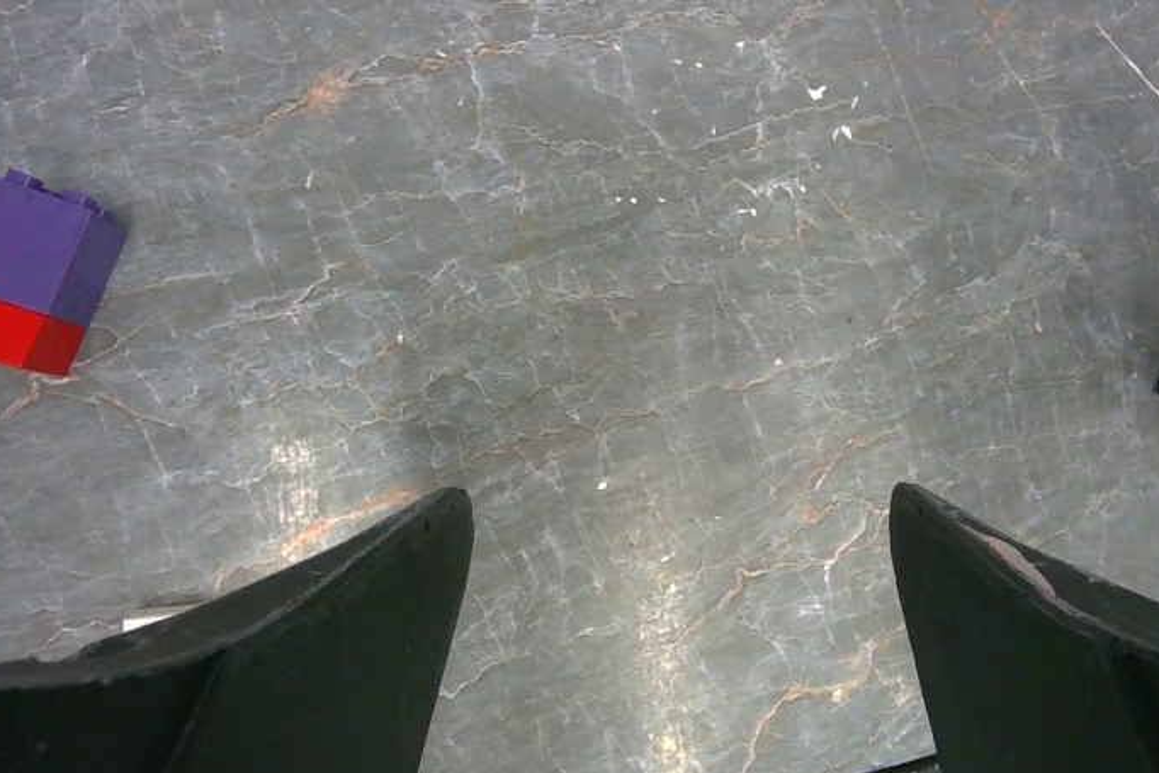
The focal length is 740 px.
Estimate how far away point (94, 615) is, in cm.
26.5
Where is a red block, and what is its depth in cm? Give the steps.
Pixel: (5, 335)
Edges: (4, 364), (20, 307)
Span in the image = √((20 - 4)² + (364 - 307)²) = 59 px
Physical span ≈ 1.9 cm
Depth = focal length × physical span / span in the image = 740 × 1.9 / 59 = 23.8 cm
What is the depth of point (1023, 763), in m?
0.090
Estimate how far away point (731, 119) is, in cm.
35.9
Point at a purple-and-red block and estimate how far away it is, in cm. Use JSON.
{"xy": [36, 236], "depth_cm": 23.7}
